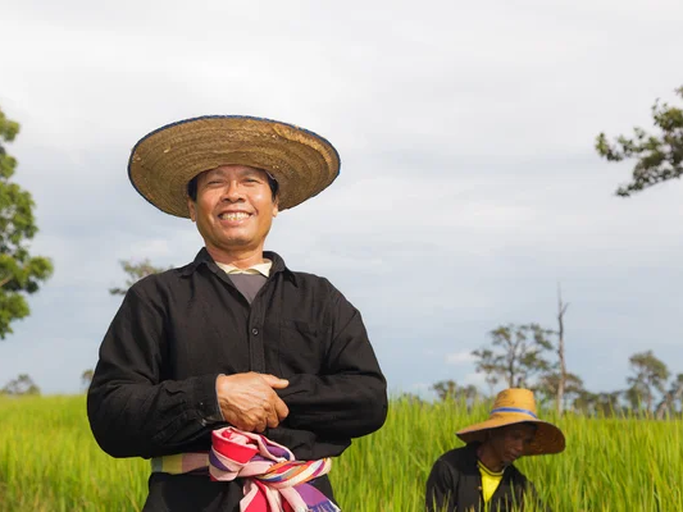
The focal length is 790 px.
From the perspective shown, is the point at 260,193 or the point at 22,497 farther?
the point at 22,497

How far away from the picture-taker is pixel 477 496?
4811mm

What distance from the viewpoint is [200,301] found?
2.71 metres

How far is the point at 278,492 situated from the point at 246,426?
0.28 metres

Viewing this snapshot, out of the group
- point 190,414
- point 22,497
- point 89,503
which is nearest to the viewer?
point 190,414

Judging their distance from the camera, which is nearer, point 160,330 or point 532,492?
point 160,330

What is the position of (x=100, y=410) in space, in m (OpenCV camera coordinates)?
(-0.79, 0.50, 2.55)

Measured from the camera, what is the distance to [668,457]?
207 inches

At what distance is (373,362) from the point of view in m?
2.80

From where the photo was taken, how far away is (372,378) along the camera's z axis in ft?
9.03

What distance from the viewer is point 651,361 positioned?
30.7 meters

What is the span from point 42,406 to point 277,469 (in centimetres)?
1790

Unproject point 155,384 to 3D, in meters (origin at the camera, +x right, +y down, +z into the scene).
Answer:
(-0.63, 0.43, 2.64)

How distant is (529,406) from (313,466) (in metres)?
2.85

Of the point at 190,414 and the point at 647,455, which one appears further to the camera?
the point at 647,455

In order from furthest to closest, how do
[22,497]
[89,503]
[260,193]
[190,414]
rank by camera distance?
1. [22,497]
2. [89,503]
3. [260,193]
4. [190,414]

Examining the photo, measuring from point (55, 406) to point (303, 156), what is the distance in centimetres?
1679

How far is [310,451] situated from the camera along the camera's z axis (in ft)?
8.56

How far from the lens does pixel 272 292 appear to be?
2804 millimetres

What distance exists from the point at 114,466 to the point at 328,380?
578 centimetres

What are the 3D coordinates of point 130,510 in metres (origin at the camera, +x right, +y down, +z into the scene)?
(-1.54, 1.85, 5.68)

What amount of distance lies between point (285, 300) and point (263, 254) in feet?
0.89

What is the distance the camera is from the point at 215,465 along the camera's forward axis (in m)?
2.44
